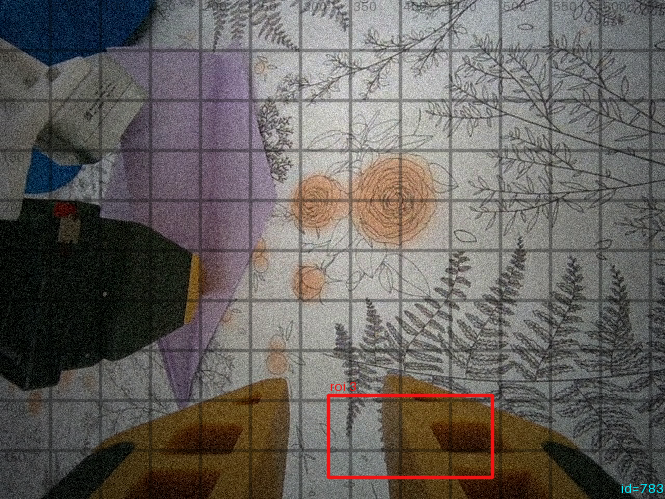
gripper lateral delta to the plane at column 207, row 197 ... left 7cm
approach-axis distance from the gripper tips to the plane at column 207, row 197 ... 16cm
